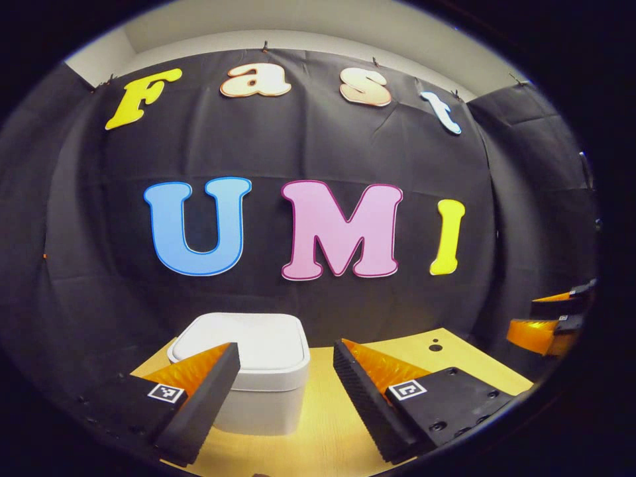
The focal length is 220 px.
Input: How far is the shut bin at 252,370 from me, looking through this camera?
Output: 21 centimeters
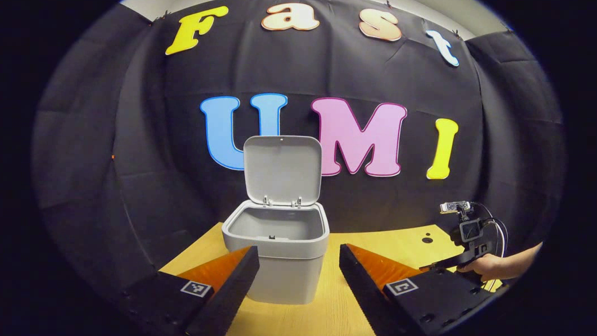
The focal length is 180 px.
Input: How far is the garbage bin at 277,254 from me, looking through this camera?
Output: 27 centimeters
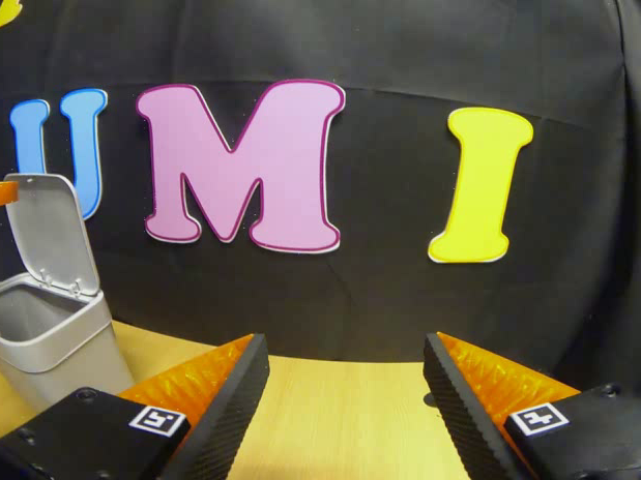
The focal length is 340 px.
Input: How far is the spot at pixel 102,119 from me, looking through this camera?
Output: 47 centimeters
